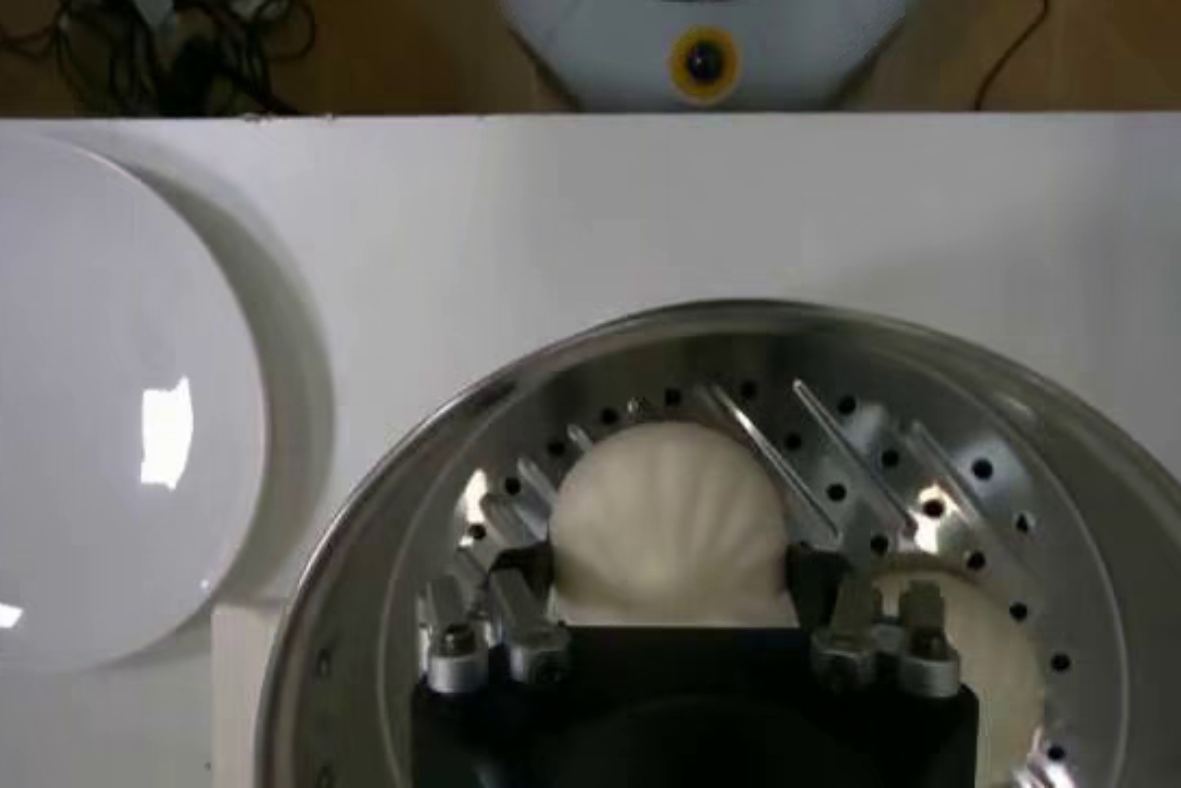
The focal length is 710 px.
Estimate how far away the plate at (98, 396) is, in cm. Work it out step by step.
Real size ≈ 29.9 cm
Opposite edges: (99, 159), (99, 663)
Apparent size = 663 − 159 = 504 px
Distance from the camera = focal length × real size ÷ apparent size = 710 × 29.9 ÷ 504 = 42.1 cm
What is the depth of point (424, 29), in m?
1.106
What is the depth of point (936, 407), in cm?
25.4
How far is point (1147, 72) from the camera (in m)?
1.046
